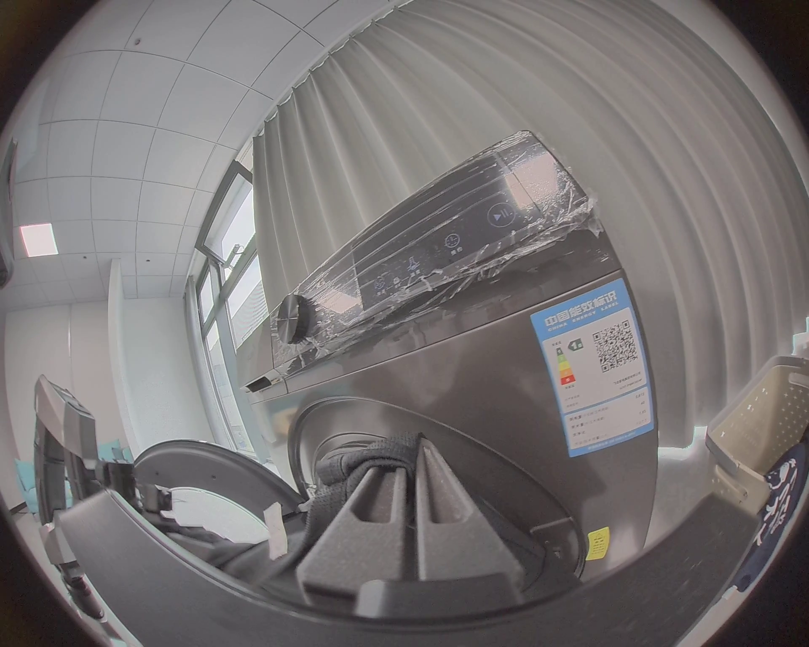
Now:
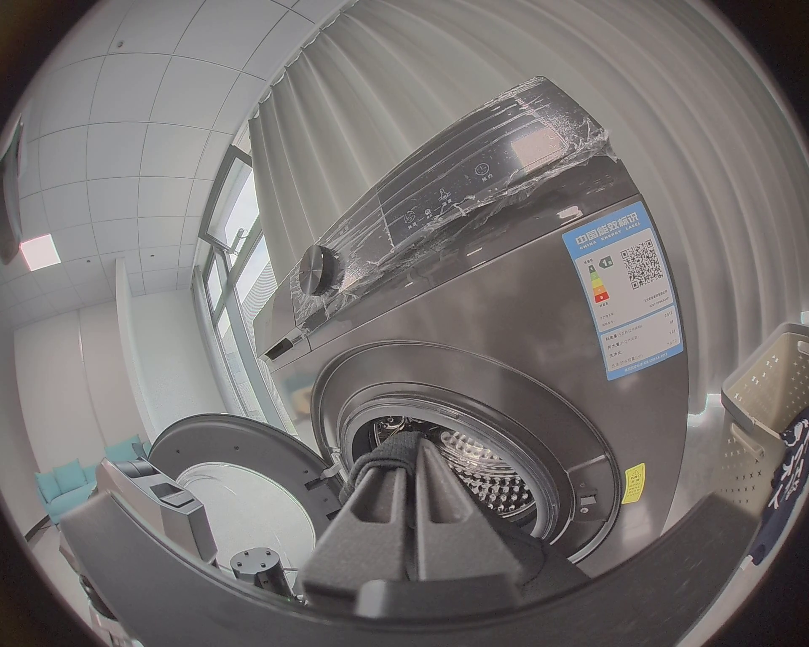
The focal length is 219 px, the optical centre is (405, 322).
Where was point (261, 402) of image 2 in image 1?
[244, 418]
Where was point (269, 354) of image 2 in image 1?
[250, 387]
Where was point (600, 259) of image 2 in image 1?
[569, 341]
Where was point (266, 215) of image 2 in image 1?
[261, 236]
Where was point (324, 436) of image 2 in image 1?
[301, 471]
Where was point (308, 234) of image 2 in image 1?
[301, 263]
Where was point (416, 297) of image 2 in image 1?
[383, 361]
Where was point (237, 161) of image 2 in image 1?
[238, 176]
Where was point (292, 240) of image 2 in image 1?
[285, 265]
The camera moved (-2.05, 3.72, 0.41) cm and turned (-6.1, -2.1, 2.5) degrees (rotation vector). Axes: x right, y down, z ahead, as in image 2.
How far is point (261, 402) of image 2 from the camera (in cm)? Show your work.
Same point in image 1: (244, 418)
Lens distortion: too large to triangulate
Estimated depth ~ 232.7 cm
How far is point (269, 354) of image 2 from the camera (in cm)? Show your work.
Same point in image 1: (250, 387)
Lens distortion: too large to triangulate
Estimated depth ~ 38.0 cm
